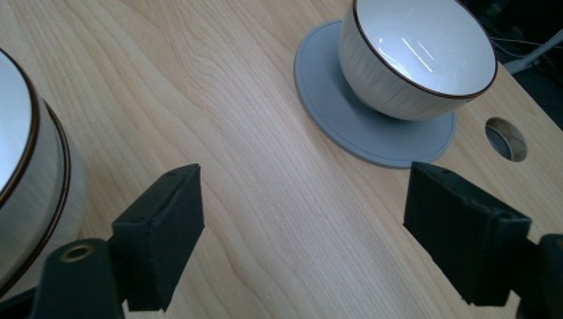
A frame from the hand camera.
Q1. Okay, the round grey coaster located at [344, 120] versus the larger white bowl located at [27, 192]: which one's closer to the camera?
A1. The larger white bowl is nearer the lens.

Q2. What's the z-distance of the surface at [546, 226] from the camera?
A2. Roughly 0.256 metres from the viewpoint.

Q3. Work out whether the surface at [213, 44] or the surface at [529, 110] is the more distant one.
A3. That would be the surface at [529, 110].

Q4. Find the difference in distance from the camera, the surface at [104, 15] versus the surface at [468, 204].
A4. That's about 0.147 metres.

Q5. Report the depth value at the surface at [101, 141].
A5. It's 0.180 metres away.

Q6. Could you check if the surface at [499, 100] is closer to the camera than 0.2 metres? Return a boolean.
A6. false

